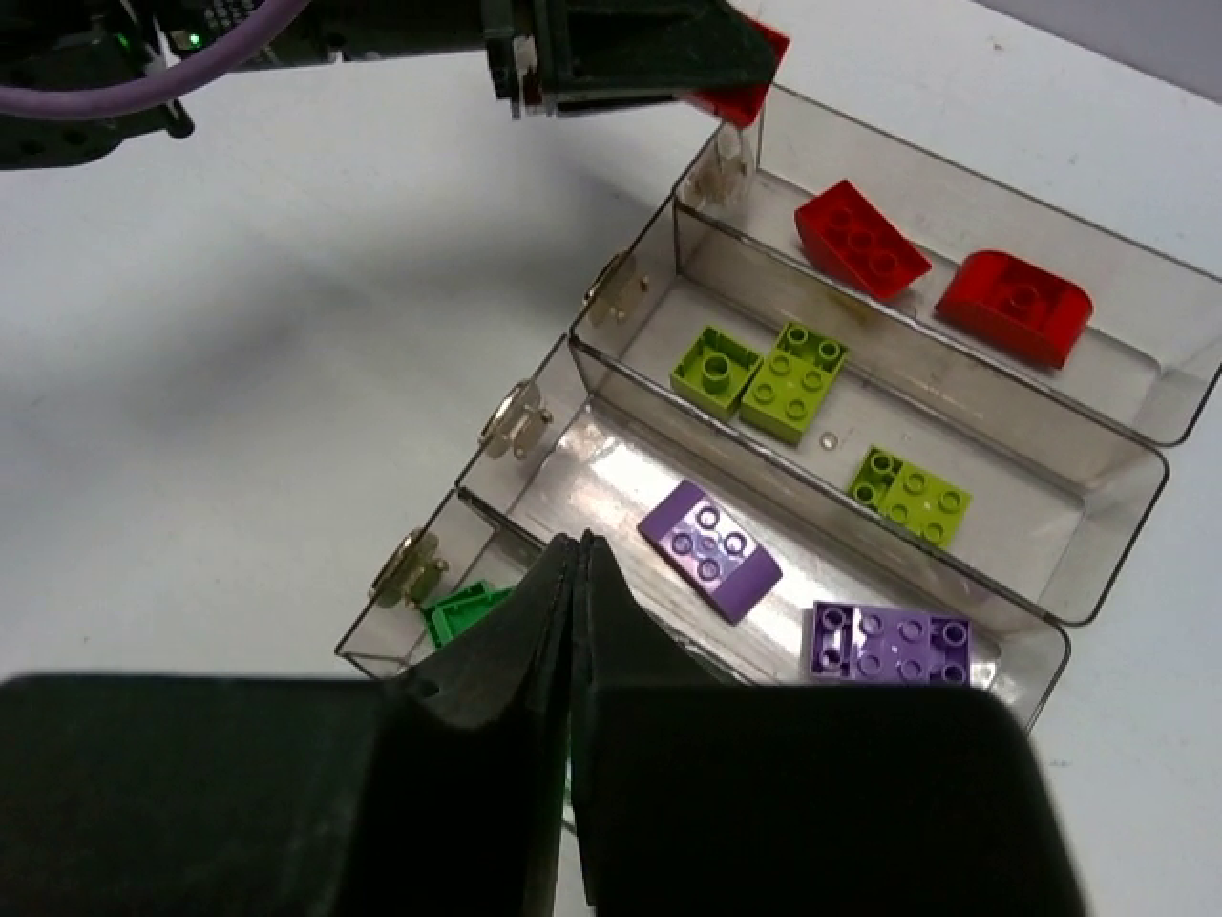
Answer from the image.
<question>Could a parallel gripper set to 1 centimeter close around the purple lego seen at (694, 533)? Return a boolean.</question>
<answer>False</answer>
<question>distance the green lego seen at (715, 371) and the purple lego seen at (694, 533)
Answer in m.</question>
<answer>Just about 0.083 meters.</answer>
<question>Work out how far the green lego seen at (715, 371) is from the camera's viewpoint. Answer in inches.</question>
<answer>Estimated at 14.3 inches.</answer>
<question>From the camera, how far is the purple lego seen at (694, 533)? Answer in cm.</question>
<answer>Approximately 33.0 centimeters.</answer>
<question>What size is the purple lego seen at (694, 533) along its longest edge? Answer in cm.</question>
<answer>Around 6.1 centimeters long.</answer>
